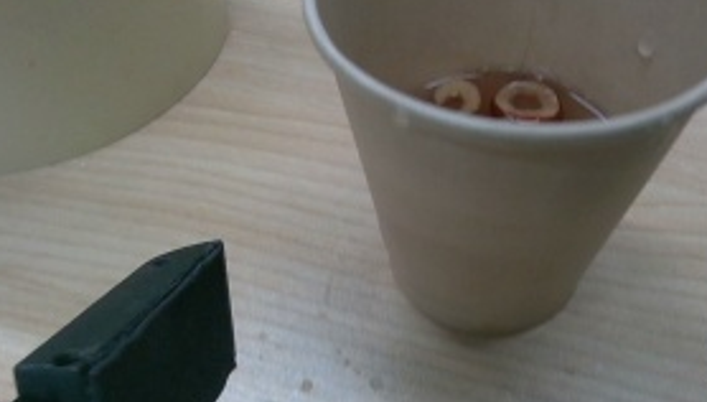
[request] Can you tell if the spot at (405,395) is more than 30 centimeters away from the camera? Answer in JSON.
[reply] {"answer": false}
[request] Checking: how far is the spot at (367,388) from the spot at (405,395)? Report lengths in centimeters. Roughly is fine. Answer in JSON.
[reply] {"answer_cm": 1}
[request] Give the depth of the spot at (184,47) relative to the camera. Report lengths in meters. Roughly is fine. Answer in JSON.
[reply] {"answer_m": 0.20}
